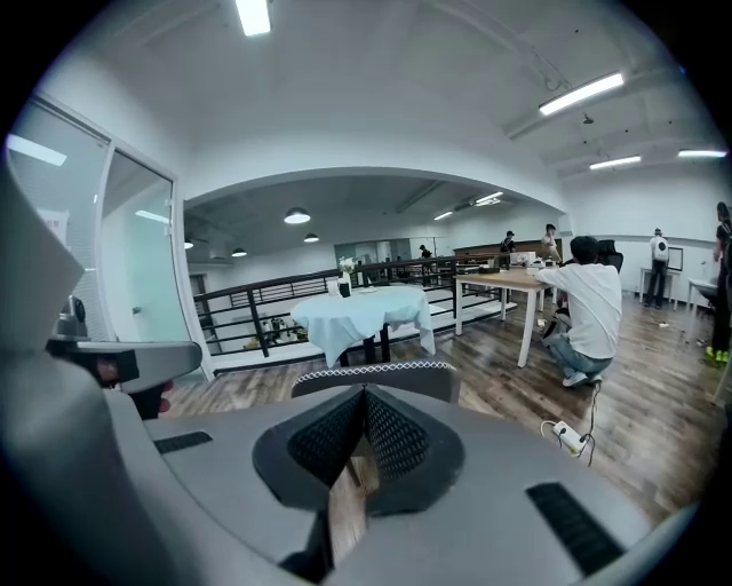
more distant: pixel (390, 141) or the table at (360, 313): Pixel (390, 141)
pixel (508, 188) depth beyond pixel (466, 348): 0.6 m
pixel (412, 357) distance from viewpoint: 1.7 m
true distance pixel (390, 141) to pixel (247, 357): 3.3 m
distance camera to pixel (470, 396): 1.0 m
pixel (478, 311) depth (from camera): 2.5 m
sensor-to-pixel (247, 357) distance: 1.8 m
point-to-point distance pixel (466, 348)–the table at (360, 313): 1.5 m
